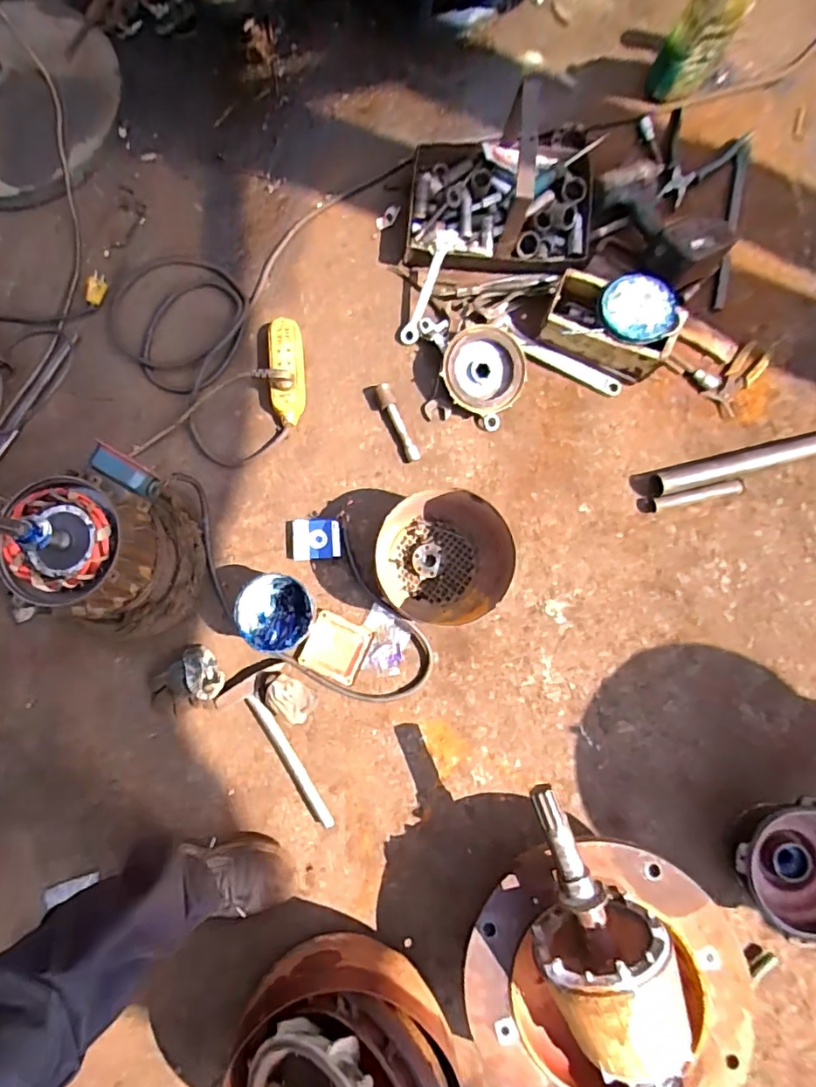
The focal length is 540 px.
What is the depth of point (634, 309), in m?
0.858
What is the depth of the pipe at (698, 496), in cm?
90.4
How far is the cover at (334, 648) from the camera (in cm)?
91.8
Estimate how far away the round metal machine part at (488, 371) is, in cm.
93.4
